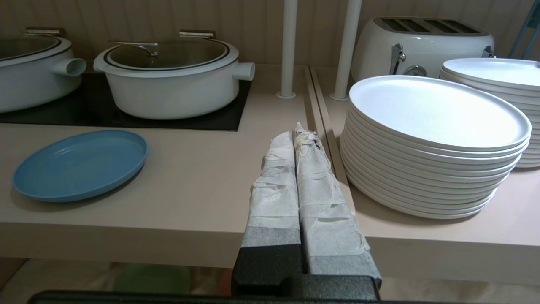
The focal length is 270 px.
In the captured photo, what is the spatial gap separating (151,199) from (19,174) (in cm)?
19.6

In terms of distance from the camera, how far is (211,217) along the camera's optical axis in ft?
1.059

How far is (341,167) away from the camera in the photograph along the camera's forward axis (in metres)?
0.394

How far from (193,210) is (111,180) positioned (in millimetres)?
141

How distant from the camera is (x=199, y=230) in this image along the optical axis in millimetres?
311

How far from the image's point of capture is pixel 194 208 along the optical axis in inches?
13.13

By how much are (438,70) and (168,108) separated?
559mm

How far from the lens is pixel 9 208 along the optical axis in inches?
13.21

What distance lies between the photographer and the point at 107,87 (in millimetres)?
642

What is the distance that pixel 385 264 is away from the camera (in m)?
0.340

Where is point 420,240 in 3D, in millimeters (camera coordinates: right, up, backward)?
(176, -103, -316)

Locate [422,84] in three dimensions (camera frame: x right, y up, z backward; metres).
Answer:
(0.224, 0.101, -0.397)

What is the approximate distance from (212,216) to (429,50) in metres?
0.538

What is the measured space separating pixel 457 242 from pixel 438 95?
0.194m

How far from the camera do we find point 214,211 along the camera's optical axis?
0.330 metres

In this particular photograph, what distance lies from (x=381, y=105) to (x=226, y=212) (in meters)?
0.244

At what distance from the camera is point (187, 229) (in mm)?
312

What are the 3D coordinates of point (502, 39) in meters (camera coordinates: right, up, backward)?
(0.638, 0.311, -0.735)
